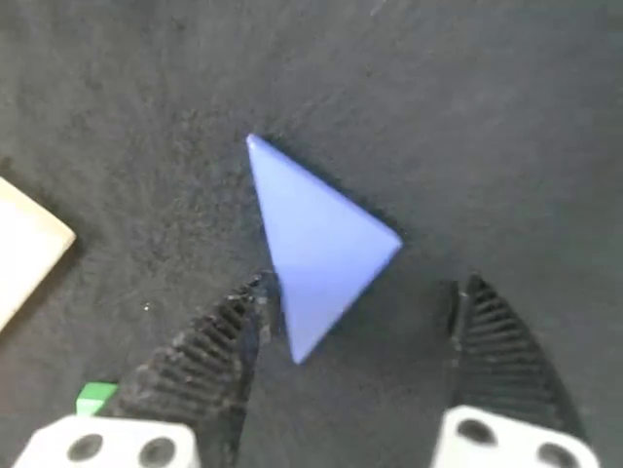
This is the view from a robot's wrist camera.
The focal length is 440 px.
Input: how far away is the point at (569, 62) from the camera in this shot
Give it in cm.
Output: Somewhere near 11.4 centimetres.
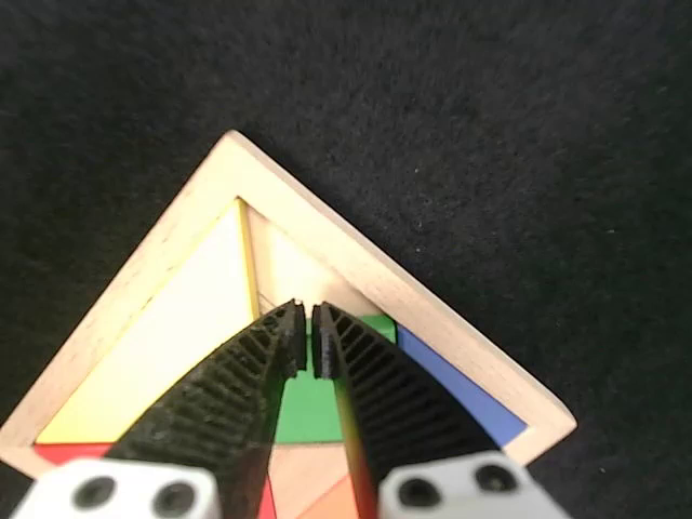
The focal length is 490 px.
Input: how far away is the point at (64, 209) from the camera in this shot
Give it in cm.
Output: Somewhere near 12.8 centimetres.
